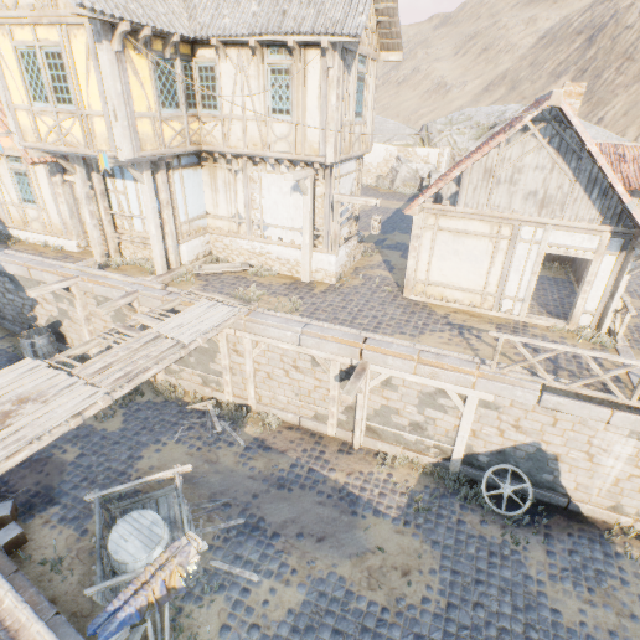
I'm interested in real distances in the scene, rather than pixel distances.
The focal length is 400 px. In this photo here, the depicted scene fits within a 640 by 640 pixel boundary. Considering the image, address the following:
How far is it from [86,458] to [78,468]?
336 mm

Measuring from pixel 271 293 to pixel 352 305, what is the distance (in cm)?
274

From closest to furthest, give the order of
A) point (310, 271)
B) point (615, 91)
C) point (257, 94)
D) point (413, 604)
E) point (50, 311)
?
point (413, 604)
point (257, 94)
point (310, 271)
point (50, 311)
point (615, 91)

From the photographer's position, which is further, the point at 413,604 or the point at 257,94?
the point at 257,94

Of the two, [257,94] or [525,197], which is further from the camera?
[257,94]

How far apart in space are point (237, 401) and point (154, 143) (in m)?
8.01

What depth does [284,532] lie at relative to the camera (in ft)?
30.7

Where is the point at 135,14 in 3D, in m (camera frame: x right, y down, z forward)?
(-4.35, -7.28, 9.65)

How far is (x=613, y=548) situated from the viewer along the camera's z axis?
898 centimetres

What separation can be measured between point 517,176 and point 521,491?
8274 millimetres

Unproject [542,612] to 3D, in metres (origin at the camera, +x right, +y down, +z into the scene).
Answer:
(4.54, 5.92, 7.85)

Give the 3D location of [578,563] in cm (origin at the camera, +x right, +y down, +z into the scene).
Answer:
(586, 550, 869)

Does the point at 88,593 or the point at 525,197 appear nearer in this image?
the point at 88,593

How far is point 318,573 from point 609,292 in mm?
10342

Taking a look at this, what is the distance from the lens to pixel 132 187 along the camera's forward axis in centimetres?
1380

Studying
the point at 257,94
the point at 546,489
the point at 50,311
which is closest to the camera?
the point at 546,489

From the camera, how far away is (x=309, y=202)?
12581mm

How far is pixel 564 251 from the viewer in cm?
1052

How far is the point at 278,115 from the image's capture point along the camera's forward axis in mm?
11676

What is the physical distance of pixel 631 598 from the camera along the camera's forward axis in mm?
8052

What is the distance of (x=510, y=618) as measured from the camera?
777 cm

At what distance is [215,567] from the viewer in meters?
8.67

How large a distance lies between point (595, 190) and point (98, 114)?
1269 centimetres
